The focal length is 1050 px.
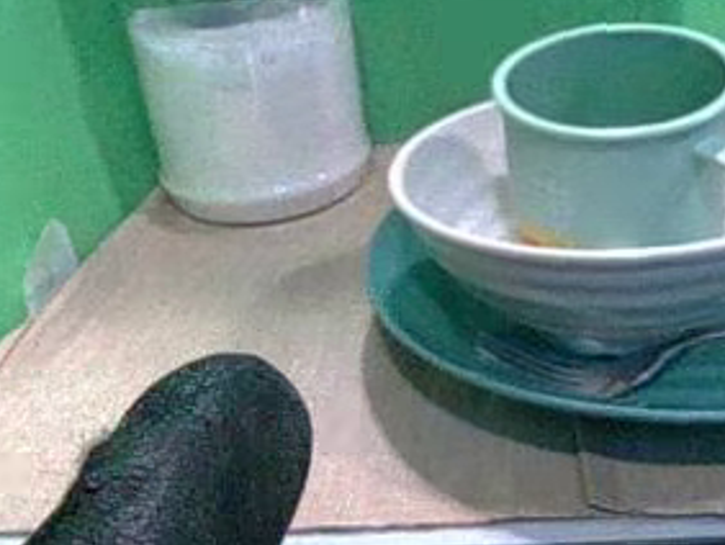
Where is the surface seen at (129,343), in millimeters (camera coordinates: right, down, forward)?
(-89, 28, 409)

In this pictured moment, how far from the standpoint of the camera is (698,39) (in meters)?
0.348

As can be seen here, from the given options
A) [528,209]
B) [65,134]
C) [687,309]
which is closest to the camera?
[687,309]

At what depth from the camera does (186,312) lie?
427mm

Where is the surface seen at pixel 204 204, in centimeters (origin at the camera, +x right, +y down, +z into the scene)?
(-7.3, -3.1, 49.7)

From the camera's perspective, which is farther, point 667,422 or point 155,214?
point 155,214

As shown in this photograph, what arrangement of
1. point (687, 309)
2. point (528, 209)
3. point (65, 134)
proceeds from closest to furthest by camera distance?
point (687, 309) < point (528, 209) < point (65, 134)

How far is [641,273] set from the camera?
0.282 metres

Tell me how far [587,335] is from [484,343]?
43mm

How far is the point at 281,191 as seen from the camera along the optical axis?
492 mm

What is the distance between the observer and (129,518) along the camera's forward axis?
7.2cm

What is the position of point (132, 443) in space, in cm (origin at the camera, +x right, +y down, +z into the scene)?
(-1.8, 1.3, 8.2)

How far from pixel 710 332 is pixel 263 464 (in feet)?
0.815

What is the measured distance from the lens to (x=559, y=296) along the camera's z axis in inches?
11.71

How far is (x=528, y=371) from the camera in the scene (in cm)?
32.6

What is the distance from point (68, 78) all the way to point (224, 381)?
406 millimetres

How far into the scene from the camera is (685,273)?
28.3cm

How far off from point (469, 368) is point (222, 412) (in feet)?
0.790

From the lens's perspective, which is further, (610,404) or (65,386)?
(65,386)

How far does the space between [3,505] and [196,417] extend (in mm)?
270

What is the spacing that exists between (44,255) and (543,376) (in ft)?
0.753

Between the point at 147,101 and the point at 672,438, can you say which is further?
the point at 147,101

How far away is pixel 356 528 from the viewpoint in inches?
11.92
